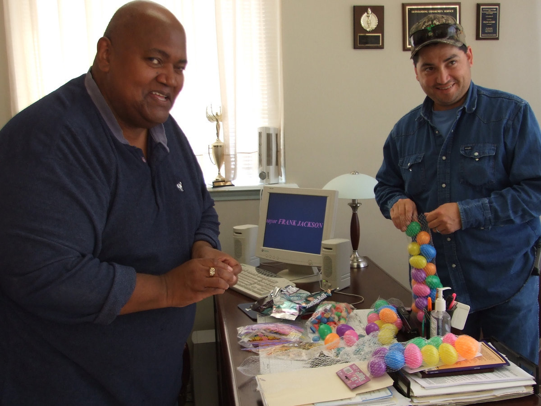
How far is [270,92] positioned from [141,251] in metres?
1.88

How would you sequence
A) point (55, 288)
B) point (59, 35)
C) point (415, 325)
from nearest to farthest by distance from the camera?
point (55, 288) → point (415, 325) → point (59, 35)

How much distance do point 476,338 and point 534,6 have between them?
7.24ft

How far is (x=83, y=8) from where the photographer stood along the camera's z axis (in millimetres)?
2574

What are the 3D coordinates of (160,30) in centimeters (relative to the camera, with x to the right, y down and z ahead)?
(-26, -41, 101)

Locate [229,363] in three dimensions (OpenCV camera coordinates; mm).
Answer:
(-112, 441, 1177)

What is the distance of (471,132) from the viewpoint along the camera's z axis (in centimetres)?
144

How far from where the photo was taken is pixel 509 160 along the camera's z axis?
4.58 ft

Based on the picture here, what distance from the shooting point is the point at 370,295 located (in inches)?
69.3

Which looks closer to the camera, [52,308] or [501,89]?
[52,308]

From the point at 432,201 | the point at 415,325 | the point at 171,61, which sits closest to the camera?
the point at 171,61

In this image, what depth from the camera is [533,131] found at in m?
1.36

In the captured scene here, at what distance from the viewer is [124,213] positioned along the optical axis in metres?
1.01

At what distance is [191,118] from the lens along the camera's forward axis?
2701 millimetres

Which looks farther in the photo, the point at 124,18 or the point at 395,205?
the point at 395,205

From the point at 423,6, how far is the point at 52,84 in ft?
7.48

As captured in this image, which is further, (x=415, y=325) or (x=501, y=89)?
(x=501, y=89)

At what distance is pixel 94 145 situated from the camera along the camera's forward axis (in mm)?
968

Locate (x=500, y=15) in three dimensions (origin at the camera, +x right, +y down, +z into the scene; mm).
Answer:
(1401, -1143, 2605)

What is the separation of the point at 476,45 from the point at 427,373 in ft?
7.71

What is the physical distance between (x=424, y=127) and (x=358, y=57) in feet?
3.81

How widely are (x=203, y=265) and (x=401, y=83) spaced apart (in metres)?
2.04

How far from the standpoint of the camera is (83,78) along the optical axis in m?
1.07
